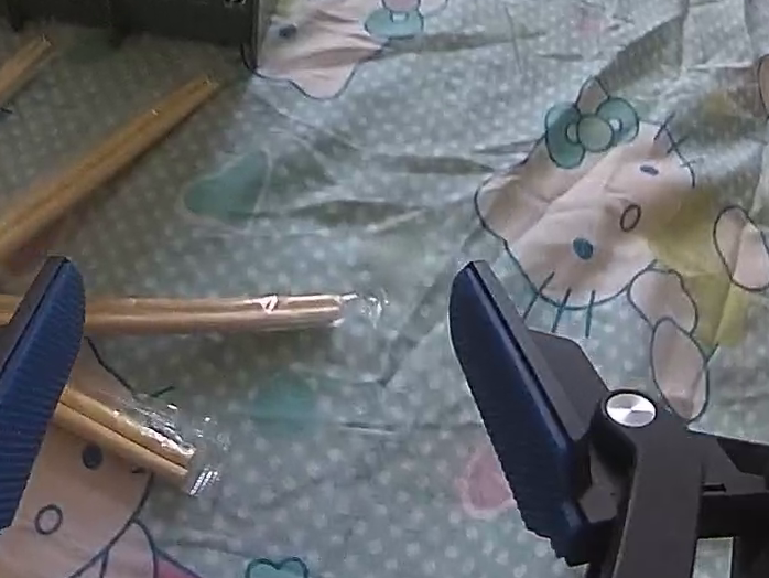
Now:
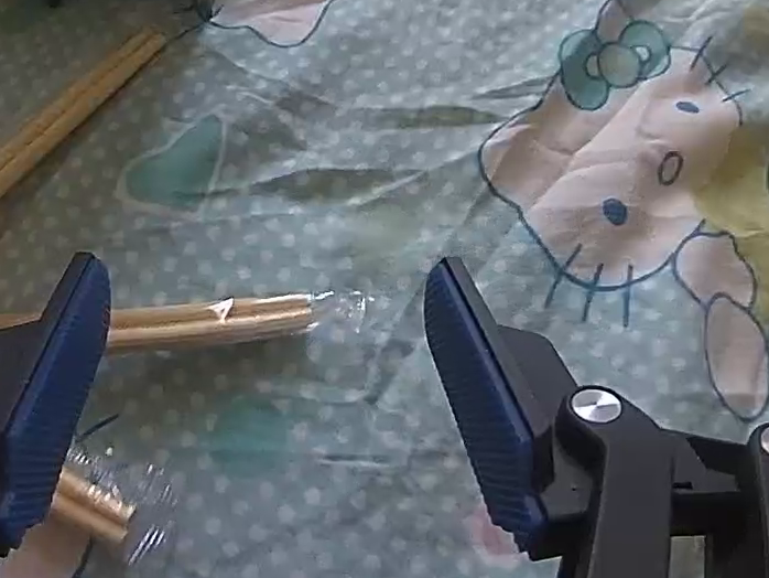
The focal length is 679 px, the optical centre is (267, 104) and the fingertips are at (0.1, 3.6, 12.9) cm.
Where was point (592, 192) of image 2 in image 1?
[565, 232]
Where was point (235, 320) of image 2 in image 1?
[277, 312]
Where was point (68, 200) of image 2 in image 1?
[136, 210]
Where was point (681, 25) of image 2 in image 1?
[650, 103]
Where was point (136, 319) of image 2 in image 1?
[195, 307]
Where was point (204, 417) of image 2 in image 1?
[247, 389]
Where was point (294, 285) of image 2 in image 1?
[324, 288]
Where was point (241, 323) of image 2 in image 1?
[281, 315]
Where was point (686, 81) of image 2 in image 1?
[651, 149]
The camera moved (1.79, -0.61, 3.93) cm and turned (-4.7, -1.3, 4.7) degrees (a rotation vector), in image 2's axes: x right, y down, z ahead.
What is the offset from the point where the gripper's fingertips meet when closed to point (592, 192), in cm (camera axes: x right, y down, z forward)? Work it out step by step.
Same point in image 1: (565, 232)
Lens distortion: too large to triangulate
Depth by eye ≈ 16.0 cm
Right of the camera ≈ 8.4 cm
Down from the camera ≈ 2.3 cm
Offset = (right, down, depth) − fingertips = (8.4, 2.3, 16.0) − (0.1, 3.6, 12.9) = (8.3, -1.3, 3.1) cm
Would the fingertips close on that exact spot? no
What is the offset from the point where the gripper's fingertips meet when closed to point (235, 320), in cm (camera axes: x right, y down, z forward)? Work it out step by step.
Same point in image 1: (277, 312)
Lens distortion: small
Without the rotation = (277, 312) rotated by (4.7, 1.3, -4.7) degrees = (306, 251)
Parallax in x = 306 − 235 = 71 px
Pixels from centre = 306 − 267 = 39 px
Depth = (focal length × move right − pixels from centre × move ahead) / parallax = (679 × 1.79 − 39 × 3.93) / 71 = (1215.41 − 153.27) / 71 = 1062.14 / 71 = 15.0 cm
Right of the camera ≈ -0.8 cm
Down from the camera ≈ 5.0 cm
Offset = (right, down, depth) − fingertips = (-0.8, 5.0, 15.0) − (0.1, 3.6, 12.9) = (-0.9, 1.4, 2.1) cm
Would the fingertips close on that exact spot? no
